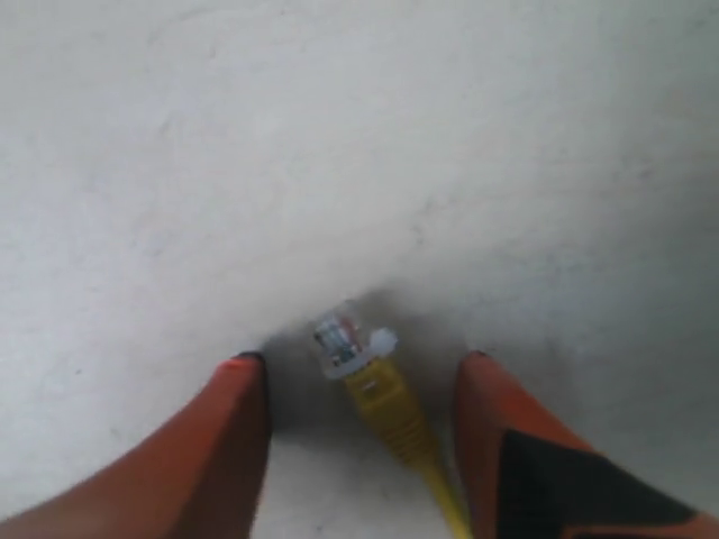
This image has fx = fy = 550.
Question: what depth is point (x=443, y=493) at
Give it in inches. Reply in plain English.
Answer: Point (x=443, y=493) has a depth from the camera of 4.8 inches.

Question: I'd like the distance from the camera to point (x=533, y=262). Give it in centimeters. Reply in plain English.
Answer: The camera is separated from point (x=533, y=262) by 12.5 centimeters.

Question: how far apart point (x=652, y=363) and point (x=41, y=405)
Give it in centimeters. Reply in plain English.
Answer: The distance from point (x=652, y=363) to point (x=41, y=405) is 13.7 centimeters.

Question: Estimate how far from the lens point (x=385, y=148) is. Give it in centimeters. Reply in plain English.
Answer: The distance between the lens and point (x=385, y=148) is 12.2 centimeters.

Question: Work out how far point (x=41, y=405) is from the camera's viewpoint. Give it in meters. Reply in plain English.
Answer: Along the camera's viewing axis, point (x=41, y=405) is 0.121 meters out.

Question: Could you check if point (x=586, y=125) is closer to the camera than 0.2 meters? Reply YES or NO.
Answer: YES

